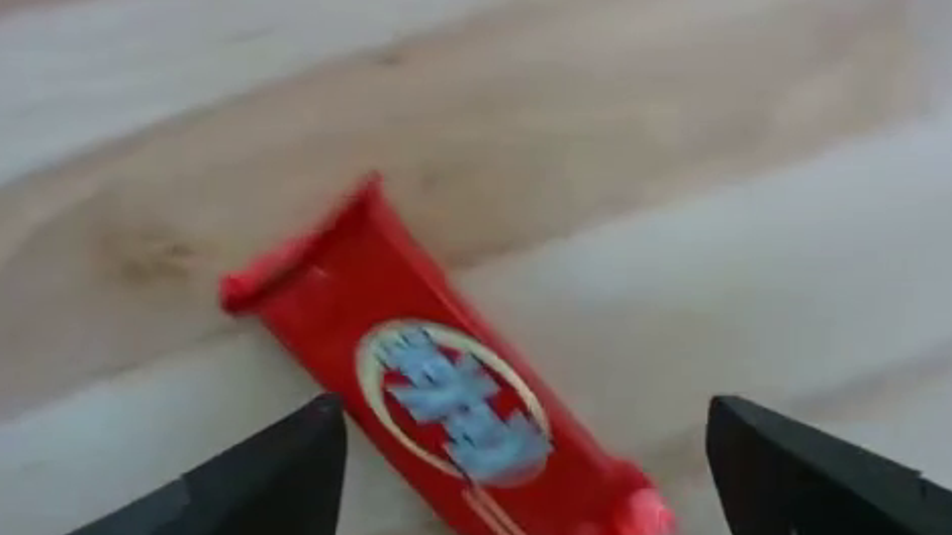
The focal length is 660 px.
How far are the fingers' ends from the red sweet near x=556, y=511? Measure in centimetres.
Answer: 2.1 cm
